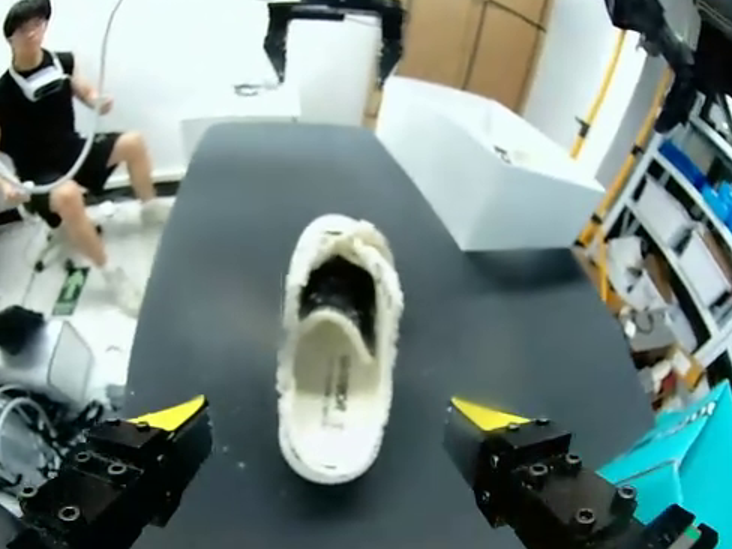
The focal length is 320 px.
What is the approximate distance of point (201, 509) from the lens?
0.161 metres

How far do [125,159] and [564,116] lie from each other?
211.5 cm

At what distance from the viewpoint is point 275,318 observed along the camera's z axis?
29.3 centimetres

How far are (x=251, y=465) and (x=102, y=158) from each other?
1.369m

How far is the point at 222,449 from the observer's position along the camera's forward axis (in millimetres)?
199

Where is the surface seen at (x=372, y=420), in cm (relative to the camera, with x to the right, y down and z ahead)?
(0.6, 10.0, 20.3)

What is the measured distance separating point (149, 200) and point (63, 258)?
0.581 m

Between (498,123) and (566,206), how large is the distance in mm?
322

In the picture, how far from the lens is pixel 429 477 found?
219 millimetres

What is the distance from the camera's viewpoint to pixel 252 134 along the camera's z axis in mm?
564

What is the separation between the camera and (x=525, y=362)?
12.74 inches

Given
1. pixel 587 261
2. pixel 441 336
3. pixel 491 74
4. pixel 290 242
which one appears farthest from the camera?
pixel 587 261

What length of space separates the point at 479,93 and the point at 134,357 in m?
1.620

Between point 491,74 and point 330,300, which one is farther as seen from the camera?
point 491,74

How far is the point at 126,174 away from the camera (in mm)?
1338

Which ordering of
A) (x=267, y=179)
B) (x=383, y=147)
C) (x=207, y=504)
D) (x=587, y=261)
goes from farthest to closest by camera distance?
(x=587, y=261) → (x=383, y=147) → (x=267, y=179) → (x=207, y=504)

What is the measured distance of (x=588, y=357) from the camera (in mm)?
352

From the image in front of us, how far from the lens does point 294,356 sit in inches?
7.76

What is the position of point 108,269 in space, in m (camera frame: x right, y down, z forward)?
(-1.003, -0.037, 0.950)

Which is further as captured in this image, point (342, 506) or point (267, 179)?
point (267, 179)

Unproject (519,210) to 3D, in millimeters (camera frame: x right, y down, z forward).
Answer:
(215, -90, 400)

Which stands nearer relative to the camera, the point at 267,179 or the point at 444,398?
the point at 444,398

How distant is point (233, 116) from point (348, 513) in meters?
1.170
